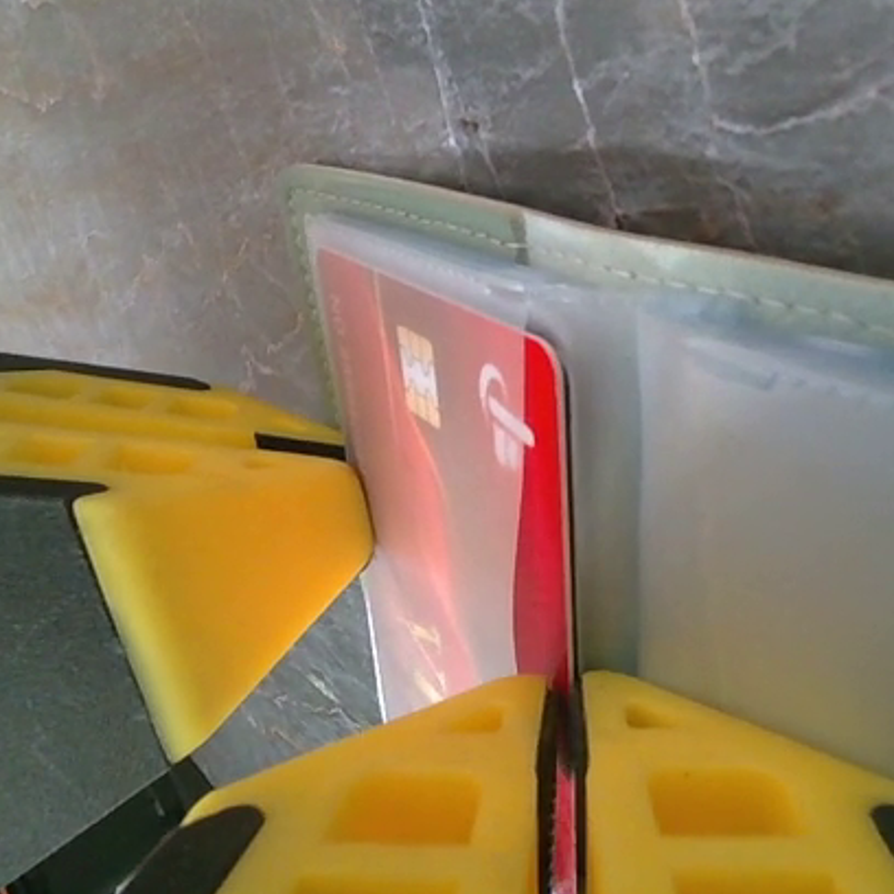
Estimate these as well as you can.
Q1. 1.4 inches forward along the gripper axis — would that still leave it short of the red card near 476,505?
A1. No

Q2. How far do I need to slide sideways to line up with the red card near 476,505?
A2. 1.1 centimetres to the left

